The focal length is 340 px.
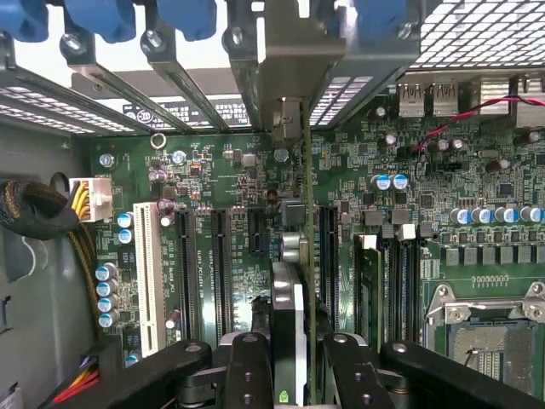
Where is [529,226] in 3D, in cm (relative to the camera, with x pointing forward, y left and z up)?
(19.3, -15.0, -1.0)

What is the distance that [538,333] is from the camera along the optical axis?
0.643 feet

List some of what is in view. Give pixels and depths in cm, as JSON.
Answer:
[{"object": "motherboard", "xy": [221, 170], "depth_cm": 19.2}, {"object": "gpu", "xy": [289, 319], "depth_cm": 12.0}]

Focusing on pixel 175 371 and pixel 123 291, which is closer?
pixel 175 371

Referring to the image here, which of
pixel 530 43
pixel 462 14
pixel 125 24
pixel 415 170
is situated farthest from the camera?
pixel 415 170

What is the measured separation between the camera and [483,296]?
195mm

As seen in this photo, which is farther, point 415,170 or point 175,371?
point 415,170

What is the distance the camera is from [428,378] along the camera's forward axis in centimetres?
8.7

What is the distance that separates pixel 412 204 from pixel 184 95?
0.139 metres

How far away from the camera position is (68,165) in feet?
0.599

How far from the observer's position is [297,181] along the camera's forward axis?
0.628 ft

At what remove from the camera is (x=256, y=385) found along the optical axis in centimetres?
7.9

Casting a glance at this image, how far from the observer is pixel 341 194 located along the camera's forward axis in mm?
192

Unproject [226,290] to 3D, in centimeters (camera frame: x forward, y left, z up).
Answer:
(19.5, 2.6, -4.8)

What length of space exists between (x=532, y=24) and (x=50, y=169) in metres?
0.211

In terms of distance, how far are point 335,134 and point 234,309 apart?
117mm

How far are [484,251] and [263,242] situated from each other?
12.5 cm

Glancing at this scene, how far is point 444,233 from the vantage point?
19.3 cm
